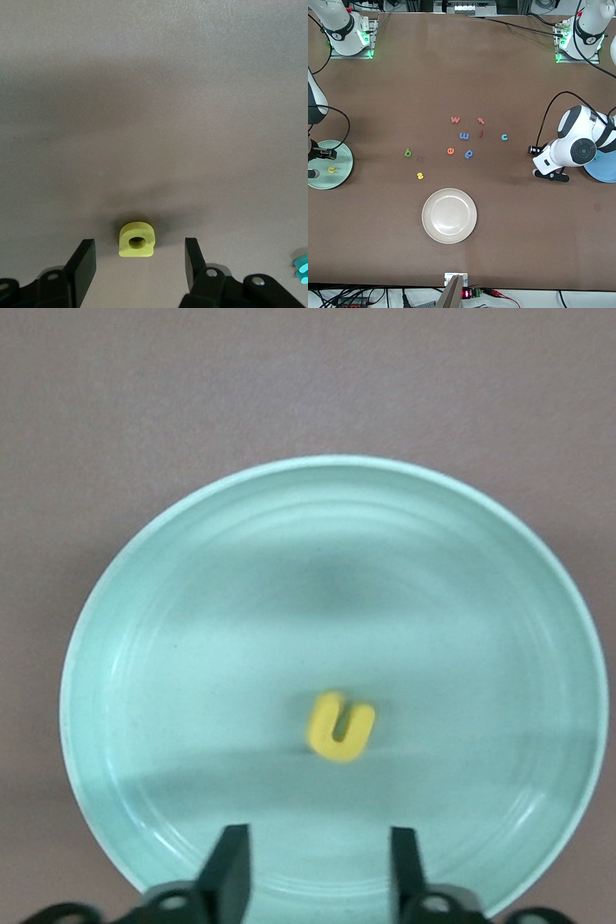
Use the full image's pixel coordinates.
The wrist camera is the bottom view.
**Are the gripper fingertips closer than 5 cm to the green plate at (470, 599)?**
no

